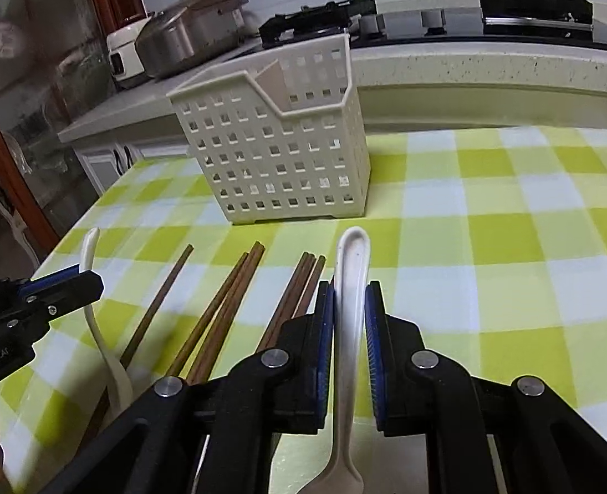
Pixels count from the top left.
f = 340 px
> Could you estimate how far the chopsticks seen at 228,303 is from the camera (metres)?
Estimated at 0.26 metres.
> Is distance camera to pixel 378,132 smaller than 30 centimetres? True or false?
false
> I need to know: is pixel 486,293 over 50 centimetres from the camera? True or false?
false
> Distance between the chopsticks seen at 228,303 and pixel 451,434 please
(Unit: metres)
Best guess: 0.22 metres.
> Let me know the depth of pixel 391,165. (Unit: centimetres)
Pixel 391,165 sits about 35 centimetres away.
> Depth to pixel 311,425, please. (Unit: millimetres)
Around 71 millimetres.
